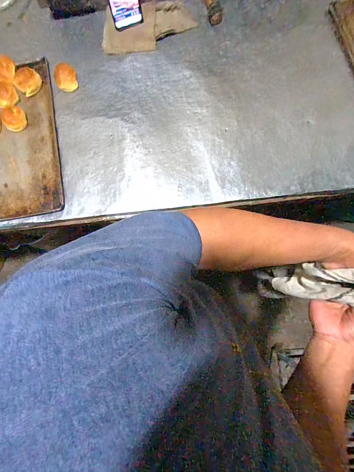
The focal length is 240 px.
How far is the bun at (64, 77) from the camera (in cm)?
64.2
